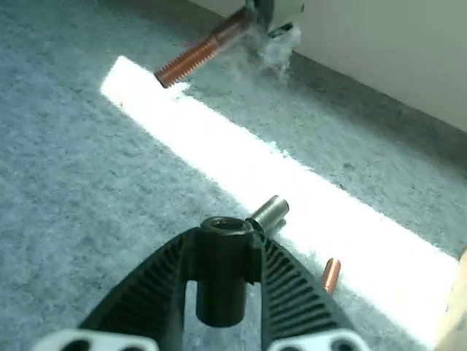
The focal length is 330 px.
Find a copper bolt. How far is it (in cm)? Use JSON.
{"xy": [237, 23], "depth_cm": 13.6}
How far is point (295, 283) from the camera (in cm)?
9.6
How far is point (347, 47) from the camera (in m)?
0.43
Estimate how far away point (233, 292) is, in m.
0.12
